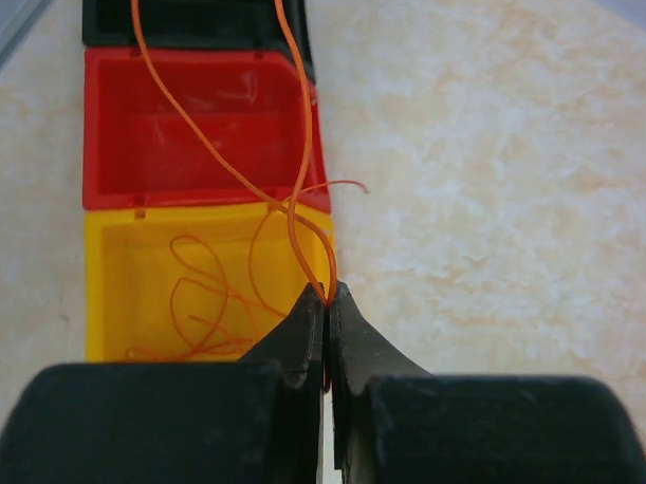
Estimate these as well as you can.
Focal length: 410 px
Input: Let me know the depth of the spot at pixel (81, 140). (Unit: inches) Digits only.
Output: 13.9
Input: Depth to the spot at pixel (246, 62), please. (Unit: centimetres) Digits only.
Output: 31.5
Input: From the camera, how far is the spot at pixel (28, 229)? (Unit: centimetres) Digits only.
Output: 32.9
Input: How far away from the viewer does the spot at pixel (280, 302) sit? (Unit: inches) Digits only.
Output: 14.0
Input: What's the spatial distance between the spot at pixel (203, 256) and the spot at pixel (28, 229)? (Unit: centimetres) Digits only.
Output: 13.9
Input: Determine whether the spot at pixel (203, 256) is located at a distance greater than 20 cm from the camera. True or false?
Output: True
